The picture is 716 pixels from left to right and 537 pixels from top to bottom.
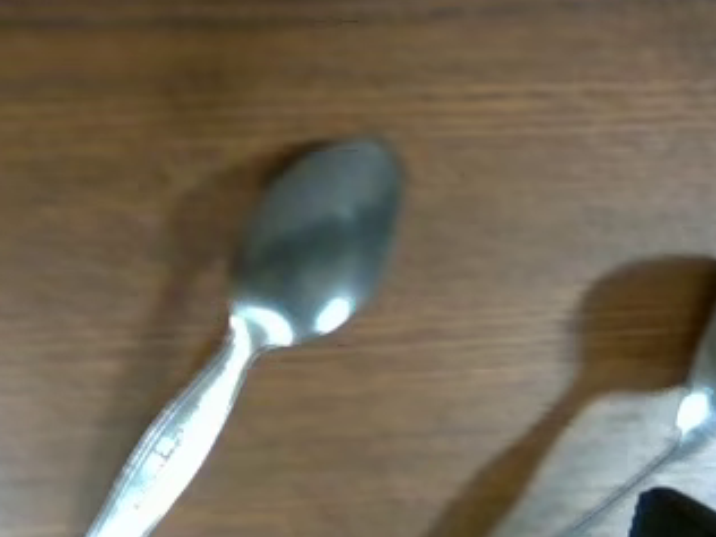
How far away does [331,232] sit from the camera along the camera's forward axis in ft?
0.481

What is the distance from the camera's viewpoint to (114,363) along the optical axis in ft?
0.503

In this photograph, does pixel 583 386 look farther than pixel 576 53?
Yes

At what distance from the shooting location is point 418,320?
0.532 ft

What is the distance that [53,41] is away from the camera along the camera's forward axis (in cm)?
13.5

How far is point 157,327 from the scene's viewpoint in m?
0.153

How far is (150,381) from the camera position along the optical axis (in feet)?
0.511

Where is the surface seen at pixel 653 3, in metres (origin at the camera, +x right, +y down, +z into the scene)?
(0.059, -0.053, 0.153)

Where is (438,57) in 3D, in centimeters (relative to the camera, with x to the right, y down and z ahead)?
(1.6, -4.2, 14.8)

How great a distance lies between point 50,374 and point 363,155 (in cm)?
8.1

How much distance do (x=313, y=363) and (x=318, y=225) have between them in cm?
3.3

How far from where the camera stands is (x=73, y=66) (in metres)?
0.137

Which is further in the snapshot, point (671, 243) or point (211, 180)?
point (671, 243)

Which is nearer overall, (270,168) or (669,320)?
(270,168)

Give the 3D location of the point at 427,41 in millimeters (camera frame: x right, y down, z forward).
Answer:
(13, -45, 147)

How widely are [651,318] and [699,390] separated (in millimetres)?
23

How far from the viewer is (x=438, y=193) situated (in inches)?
6.13

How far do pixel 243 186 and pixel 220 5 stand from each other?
3.5 cm

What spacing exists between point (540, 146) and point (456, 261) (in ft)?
0.096

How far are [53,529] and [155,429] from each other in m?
0.035

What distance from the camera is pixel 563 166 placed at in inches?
6.25
